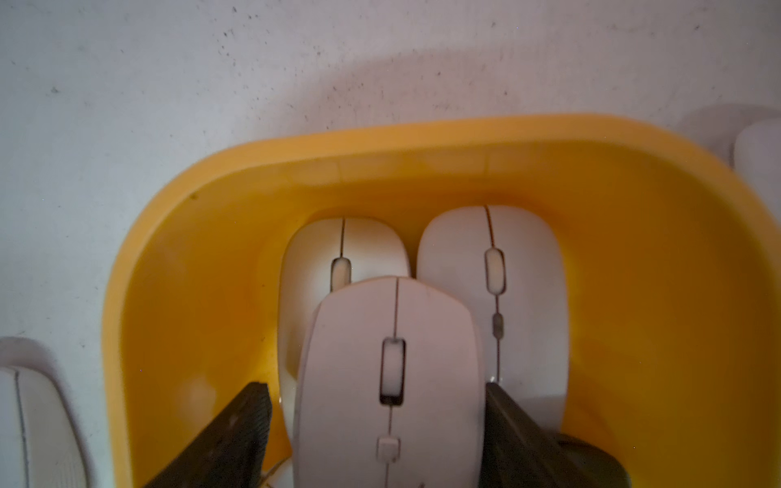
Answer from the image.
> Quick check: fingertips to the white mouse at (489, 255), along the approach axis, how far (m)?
Measured along the approach axis, the fingertips are short of the white mouse at (489, 255) by 0.03 m.
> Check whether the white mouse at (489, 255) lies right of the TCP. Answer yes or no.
Yes.
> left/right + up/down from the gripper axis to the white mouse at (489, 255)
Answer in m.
The sideways and vertical offset from the gripper's axis to the white mouse at (489, 255) is 0.04 m right and 0.04 m up.
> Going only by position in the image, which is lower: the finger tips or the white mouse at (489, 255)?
The finger tips are lower in the image.
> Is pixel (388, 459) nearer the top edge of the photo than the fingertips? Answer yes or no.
No.
